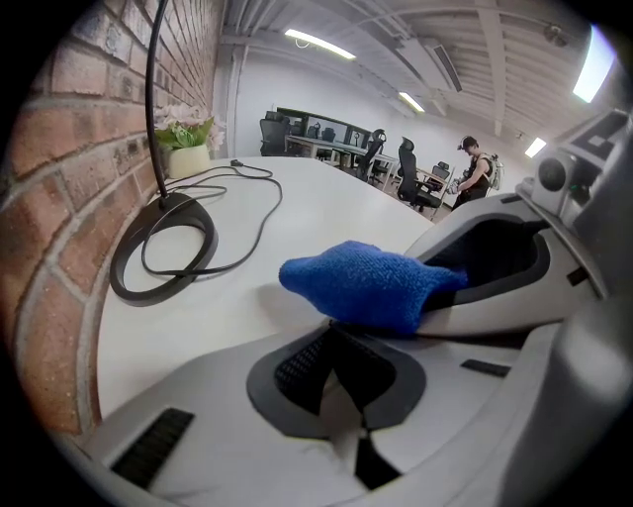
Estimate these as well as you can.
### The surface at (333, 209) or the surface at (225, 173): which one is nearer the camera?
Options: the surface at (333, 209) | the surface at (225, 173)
the surface at (333, 209)

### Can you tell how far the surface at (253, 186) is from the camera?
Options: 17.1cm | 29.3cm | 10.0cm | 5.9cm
29.3cm

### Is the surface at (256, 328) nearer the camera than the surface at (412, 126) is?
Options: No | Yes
Yes

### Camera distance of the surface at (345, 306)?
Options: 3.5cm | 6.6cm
6.6cm

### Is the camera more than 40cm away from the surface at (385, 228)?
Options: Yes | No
No

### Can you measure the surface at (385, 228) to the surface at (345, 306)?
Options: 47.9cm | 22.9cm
22.9cm

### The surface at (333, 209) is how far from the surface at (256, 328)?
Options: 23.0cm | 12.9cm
23.0cm

